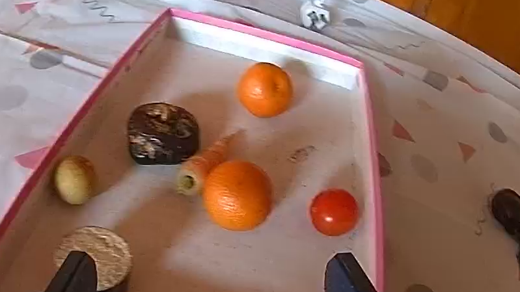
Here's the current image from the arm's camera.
### After a quarter turn counterclockwise, is the small yellowish fruit at (73,174) below or above the tomato at (334,209)?
(A) above (B) below
B

### Which way, right or left, would the orange at (236,195) travel in the picture if someone kicked it straight away from the small yellowish fruit at (73,174)?
(A) right (B) left
A

### Along the camera's left-right direction, which way would the tomato at (334,209) have to move to get closer to the orange at (236,195): right or left?
(A) left (B) right
A

